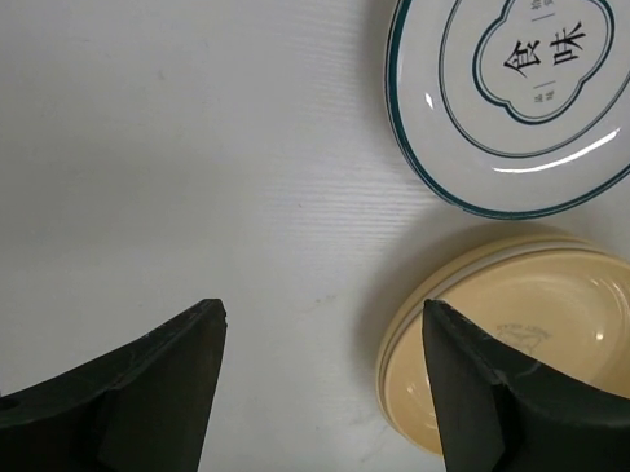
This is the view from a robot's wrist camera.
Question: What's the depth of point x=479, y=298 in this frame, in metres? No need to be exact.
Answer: Somewhere near 0.33 m.

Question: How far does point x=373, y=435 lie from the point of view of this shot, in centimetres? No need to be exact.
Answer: 41 cm, roughly.

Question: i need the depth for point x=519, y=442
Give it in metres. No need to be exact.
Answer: About 0.07 m.

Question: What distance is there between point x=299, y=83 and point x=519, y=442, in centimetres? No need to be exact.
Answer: That's roughly 22 cm.

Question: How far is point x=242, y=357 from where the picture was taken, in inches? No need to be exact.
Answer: It's 13 in away.

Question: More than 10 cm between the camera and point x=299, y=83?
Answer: yes

